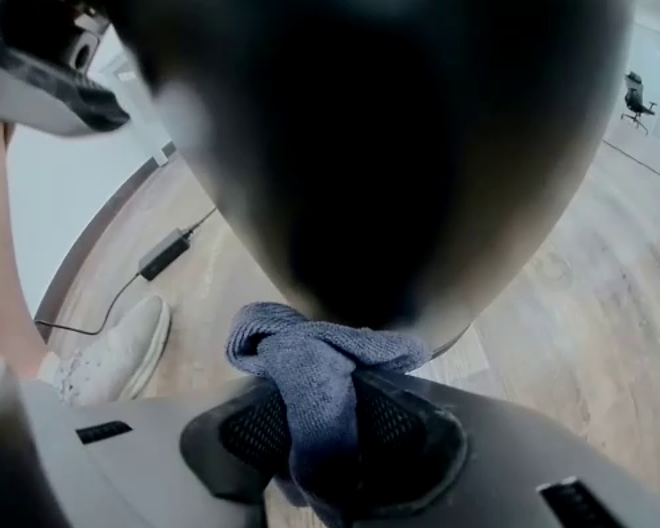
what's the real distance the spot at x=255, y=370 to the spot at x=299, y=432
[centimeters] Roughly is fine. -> Straight line: 3 cm.
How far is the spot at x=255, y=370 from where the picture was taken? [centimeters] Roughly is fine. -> About 8 cm.
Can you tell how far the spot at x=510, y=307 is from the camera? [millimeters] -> I'd estimate 175 mm.
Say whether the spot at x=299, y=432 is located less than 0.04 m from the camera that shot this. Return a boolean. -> false
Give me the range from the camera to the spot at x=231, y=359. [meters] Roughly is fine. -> That's 0.08 m.
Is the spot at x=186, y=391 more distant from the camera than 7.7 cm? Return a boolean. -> true
